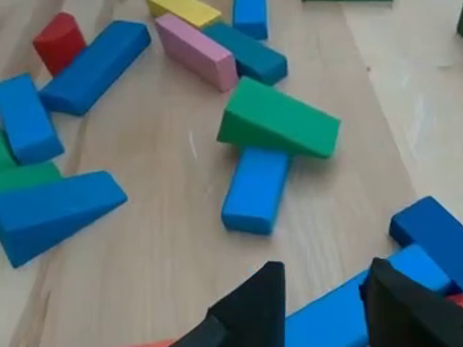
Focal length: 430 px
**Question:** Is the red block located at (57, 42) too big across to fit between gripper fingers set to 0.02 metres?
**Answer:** Yes

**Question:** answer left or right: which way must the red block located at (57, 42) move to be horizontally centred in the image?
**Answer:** Right

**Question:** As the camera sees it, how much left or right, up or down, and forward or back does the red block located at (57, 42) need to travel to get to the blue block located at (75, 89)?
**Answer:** Right: 0.020 metres / down: 0.035 metres / back: 0.014 metres

